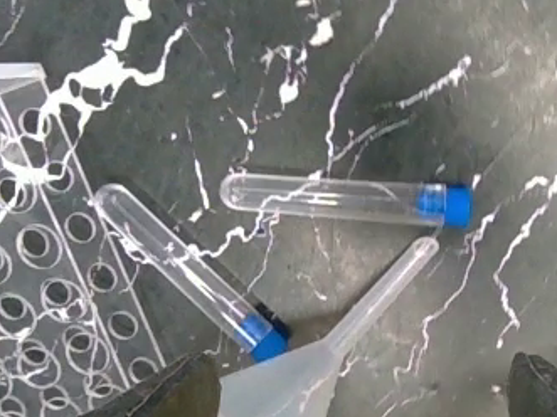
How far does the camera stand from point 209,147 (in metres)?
0.26

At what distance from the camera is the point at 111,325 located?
0.28 m

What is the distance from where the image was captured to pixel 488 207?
0.791ft

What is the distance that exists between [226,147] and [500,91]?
3.71 inches

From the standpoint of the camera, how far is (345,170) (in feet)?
0.82

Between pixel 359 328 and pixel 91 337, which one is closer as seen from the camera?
pixel 359 328

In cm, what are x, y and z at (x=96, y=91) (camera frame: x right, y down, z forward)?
(-6.0, -3.9, 26.6)

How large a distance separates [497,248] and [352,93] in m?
0.07

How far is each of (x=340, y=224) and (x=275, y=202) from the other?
0.93 inches

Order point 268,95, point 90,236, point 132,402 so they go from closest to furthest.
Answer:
point 132,402, point 268,95, point 90,236

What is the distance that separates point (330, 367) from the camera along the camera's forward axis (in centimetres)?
24.8

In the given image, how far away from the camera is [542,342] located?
0.24 m

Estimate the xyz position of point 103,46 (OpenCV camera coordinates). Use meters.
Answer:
(-0.057, -0.053, 0.262)

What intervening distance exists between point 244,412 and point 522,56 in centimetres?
14.9

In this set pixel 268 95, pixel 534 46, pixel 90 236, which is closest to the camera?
pixel 534 46

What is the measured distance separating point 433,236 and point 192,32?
104mm

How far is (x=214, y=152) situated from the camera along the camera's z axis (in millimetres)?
260

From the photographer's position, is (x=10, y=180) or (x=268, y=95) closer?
(x=268, y=95)

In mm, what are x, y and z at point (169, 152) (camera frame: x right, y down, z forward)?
(-36, -19, 264)

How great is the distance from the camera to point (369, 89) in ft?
0.80

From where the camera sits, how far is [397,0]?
0.775 ft

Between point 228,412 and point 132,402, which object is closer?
point 132,402
